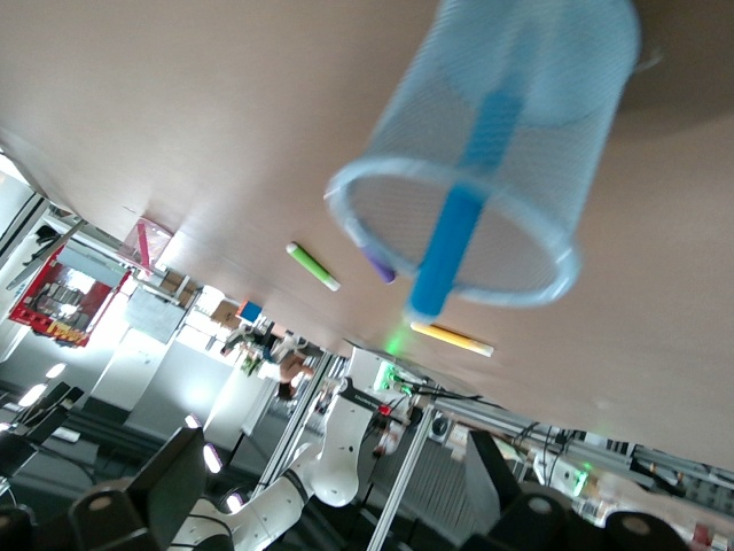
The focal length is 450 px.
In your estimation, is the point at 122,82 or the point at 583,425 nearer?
the point at 122,82

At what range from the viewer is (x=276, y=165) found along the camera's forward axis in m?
0.41

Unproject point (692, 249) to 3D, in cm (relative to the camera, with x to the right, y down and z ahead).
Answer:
(18.5, -1.6, 25.3)

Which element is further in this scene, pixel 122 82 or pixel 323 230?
pixel 323 230

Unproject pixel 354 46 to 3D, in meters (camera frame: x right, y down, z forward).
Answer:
(-0.008, -0.118, 0.227)

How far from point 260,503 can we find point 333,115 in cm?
103.7

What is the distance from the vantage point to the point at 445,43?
14.9cm

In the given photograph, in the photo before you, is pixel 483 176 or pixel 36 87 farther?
pixel 36 87

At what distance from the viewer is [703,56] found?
156 mm

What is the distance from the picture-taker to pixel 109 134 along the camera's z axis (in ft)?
1.78

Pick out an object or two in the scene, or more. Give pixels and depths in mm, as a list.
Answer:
- blue cup [539,103]: 129 mm

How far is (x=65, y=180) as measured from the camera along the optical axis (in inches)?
38.43

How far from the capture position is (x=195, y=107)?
1.211 feet

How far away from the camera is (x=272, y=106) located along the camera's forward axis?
315 mm

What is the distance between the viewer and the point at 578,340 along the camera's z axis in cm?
46.2

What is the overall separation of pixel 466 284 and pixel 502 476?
0.303ft

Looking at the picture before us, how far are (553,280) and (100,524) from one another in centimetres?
14.4

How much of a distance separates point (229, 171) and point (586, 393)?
568 mm
